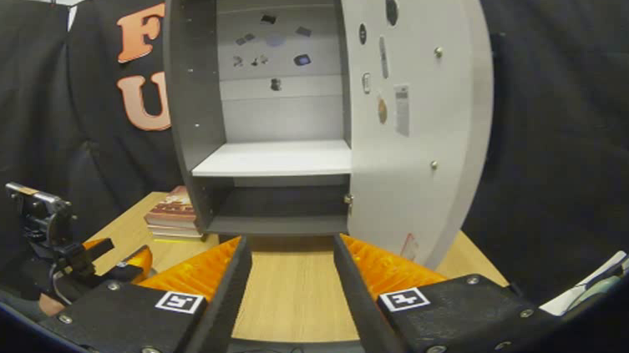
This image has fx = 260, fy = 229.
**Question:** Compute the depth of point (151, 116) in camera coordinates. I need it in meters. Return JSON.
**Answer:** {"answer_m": 0.895}

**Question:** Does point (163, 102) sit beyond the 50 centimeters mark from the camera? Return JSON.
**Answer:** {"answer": true}

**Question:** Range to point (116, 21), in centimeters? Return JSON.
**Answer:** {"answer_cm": 61.6}

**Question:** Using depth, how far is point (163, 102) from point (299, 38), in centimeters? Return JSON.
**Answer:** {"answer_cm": 64.8}

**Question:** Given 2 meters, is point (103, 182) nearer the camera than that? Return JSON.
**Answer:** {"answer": true}

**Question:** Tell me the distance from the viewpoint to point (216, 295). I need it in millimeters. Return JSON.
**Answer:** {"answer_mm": 87}

